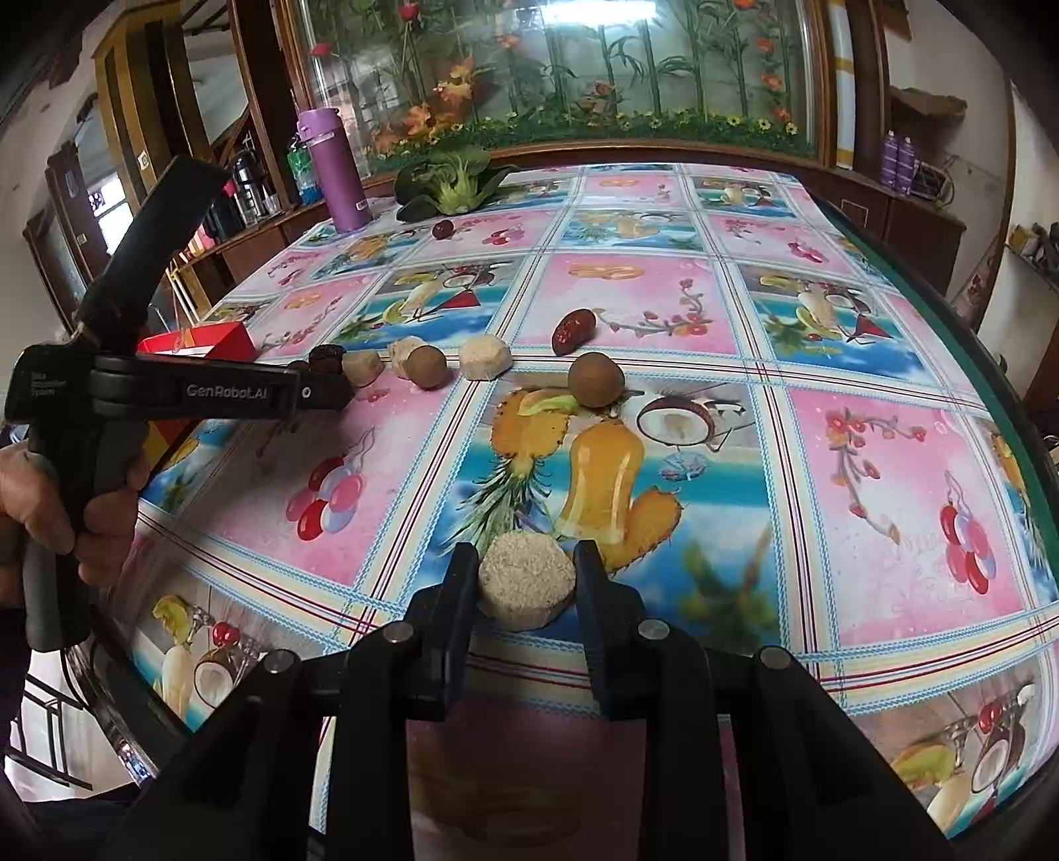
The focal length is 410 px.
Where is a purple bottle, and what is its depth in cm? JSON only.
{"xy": [322, 130], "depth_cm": 40.3}
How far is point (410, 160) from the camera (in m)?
1.147
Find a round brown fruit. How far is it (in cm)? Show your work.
Position in the image: (594, 381)
Opposite edges: (574, 360), (614, 400)
Apparent size = sqrt((614 - 574)^2 + (400 - 360)^2) = 57 px
True size: about 2.4 cm
Distance from the camera = focal length * true size / apparent size = 410 * 2.4 / 57 = 17.3 cm
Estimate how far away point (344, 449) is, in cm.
18.4
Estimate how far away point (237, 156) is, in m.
1.151
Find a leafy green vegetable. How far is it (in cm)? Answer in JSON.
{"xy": [450, 181], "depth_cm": 41.1}
